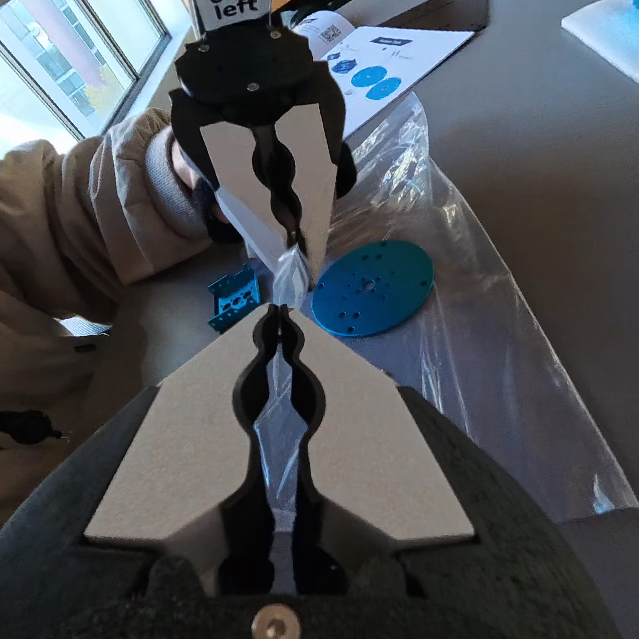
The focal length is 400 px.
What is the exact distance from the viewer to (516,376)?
0.193 meters

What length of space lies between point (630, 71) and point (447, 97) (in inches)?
4.87

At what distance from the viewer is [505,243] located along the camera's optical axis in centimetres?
24.6

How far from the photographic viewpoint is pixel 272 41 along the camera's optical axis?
235 millimetres

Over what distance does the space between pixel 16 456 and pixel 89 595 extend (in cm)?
35.1

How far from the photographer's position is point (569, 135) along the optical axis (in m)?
0.279

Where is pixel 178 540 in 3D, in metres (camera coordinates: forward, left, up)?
(0.059, 0.023, -0.035)

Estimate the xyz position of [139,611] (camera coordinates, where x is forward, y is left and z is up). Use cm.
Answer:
(4.6, 2.3, -3.7)

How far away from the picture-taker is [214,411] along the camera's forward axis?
8.5cm

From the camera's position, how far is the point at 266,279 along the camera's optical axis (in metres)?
0.322

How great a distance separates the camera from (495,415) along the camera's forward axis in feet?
0.606

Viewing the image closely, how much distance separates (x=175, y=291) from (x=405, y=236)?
214mm

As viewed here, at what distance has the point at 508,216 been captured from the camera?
10.13 inches

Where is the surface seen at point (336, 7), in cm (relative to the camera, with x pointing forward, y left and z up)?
(102.3, -3.0, 72.2)

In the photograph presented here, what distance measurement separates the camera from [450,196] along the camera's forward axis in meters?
0.289
